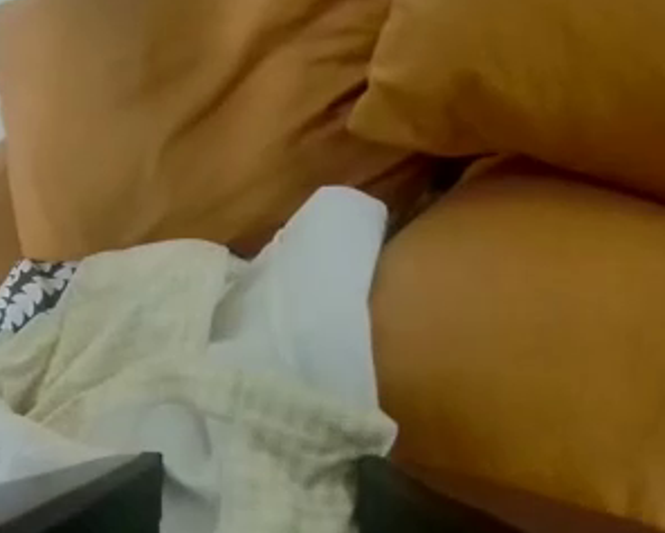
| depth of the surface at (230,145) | 0.229 metres |
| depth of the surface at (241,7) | 0.199 metres |
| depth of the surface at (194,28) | 0.206 metres |
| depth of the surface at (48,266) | 0.329 metres |
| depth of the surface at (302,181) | 0.232 metres |
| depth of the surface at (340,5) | 0.208 metres |
